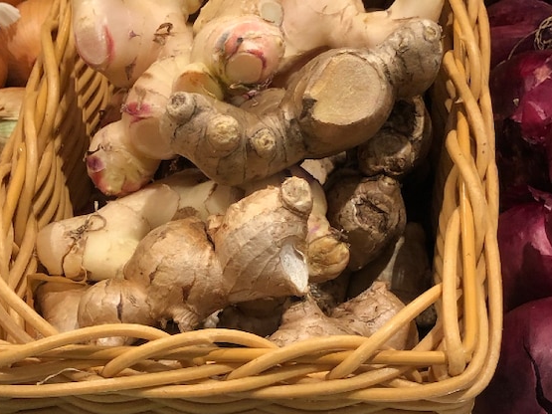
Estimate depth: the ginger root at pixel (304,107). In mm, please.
Estimated at 500mm.
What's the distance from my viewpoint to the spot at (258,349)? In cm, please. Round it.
The depth is 44cm.
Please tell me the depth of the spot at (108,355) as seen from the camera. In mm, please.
About 451mm.
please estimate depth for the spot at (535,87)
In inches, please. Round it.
About 22in.
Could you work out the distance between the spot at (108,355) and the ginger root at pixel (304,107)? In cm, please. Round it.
Somewhere around 14cm.
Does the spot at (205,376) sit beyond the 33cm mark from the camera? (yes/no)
yes
